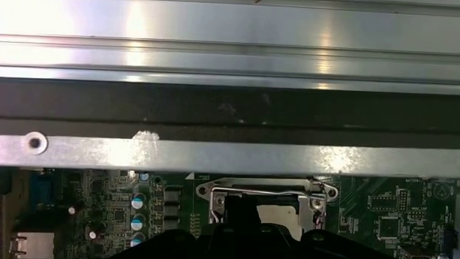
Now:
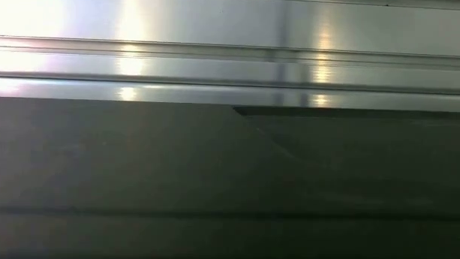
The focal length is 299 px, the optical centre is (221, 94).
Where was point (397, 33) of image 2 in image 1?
[402, 35]
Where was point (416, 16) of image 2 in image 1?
[417, 21]
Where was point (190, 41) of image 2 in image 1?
[237, 40]
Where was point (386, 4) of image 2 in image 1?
[394, 12]
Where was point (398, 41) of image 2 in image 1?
[403, 42]
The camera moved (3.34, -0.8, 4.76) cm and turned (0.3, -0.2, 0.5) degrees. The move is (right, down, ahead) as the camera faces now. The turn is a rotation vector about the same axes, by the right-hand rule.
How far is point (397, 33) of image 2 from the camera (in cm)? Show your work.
Same point in image 1: (402, 35)
Lens distortion: small
With the camera's turn undone = (402, 35) rotated by (-0.3, 0.2, -0.5) degrees = (403, 35)
Shift in x = 403 - 397 = 6 px, too small to triangulate
Depth by eye: about 19.8 cm
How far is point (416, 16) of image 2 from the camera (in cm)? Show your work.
Same point in image 1: (417, 21)
Lens distortion: small
With the camera's turn undone = (417, 21) rotated by (-0.3, 0.2, -0.5) degrees = (418, 21)
Shift in y = 21 - 16 = 5 px, too small to triangulate
Depth by eye: about 19.8 cm
